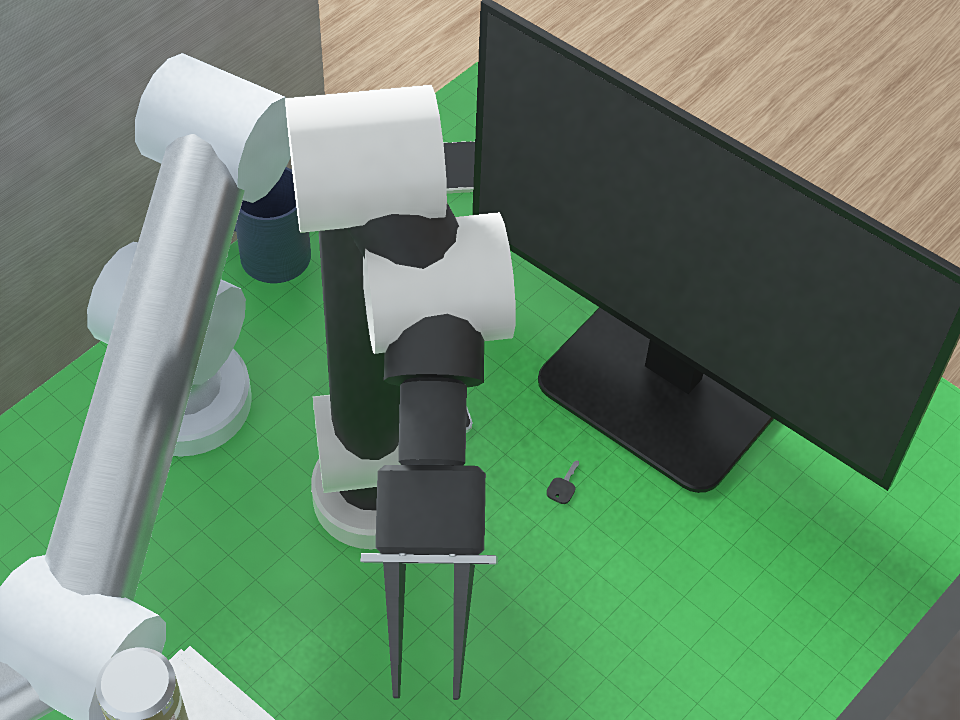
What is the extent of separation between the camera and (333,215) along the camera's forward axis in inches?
41.56

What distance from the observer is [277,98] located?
1416 mm

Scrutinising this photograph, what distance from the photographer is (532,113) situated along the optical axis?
58.93 inches

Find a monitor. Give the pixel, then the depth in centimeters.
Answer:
(702,272), 148.5 centimeters

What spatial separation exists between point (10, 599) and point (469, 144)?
0.823 meters

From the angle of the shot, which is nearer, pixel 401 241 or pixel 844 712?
pixel 844 712

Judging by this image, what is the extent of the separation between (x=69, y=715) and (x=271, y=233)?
59.8cm

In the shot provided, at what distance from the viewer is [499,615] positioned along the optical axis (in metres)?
1.511

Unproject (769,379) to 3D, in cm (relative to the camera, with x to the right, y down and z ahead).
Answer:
(27.4, 1.8, 152.6)

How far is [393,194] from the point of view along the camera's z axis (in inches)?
41.38

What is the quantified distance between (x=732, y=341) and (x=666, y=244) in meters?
0.115

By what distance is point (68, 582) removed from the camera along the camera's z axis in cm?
124.9

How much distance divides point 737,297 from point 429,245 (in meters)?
0.477

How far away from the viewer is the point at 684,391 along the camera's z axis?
165.2 centimetres

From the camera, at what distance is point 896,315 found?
4.430 ft

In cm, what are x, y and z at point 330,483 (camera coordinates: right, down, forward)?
(-13.5, 11.2, 146.0)

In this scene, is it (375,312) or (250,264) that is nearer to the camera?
(375,312)
